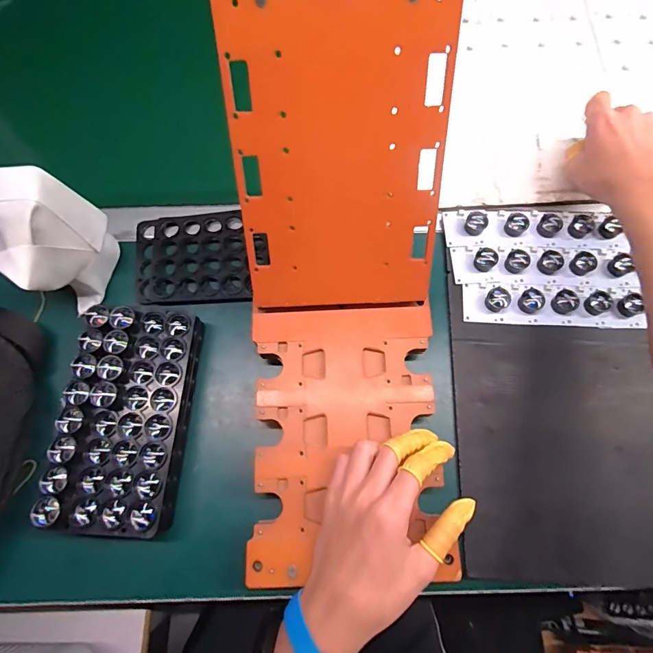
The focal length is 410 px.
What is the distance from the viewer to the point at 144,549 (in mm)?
353

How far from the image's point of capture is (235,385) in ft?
1.329

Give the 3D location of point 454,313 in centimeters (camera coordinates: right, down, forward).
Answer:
(13.2, -1.3, 41.8)

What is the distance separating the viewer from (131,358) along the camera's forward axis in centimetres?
36.8

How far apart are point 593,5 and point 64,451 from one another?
80.2cm

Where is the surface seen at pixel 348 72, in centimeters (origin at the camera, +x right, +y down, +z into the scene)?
(1.5, -17.6, 28.1)

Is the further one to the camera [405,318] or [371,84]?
[405,318]

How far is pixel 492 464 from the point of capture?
381 mm

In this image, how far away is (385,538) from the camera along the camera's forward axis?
27.7 cm

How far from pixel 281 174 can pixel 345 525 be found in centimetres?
26.8

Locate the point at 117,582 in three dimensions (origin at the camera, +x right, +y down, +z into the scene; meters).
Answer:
(-0.179, 0.220, 0.348)

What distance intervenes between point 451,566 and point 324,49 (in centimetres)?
39.3

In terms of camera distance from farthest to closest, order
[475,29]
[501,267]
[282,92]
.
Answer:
[475,29] > [501,267] > [282,92]

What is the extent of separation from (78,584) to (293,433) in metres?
0.226

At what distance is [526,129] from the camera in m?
0.489

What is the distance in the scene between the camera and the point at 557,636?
2.541 ft

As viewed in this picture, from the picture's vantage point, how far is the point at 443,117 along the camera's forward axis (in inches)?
11.71

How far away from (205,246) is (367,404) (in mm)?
244

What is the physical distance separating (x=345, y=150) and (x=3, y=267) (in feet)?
0.988

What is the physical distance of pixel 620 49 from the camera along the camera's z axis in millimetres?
515

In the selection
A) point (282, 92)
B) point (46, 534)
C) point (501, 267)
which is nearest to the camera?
point (282, 92)

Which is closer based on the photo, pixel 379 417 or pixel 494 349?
pixel 379 417

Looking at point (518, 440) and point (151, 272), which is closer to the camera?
point (518, 440)
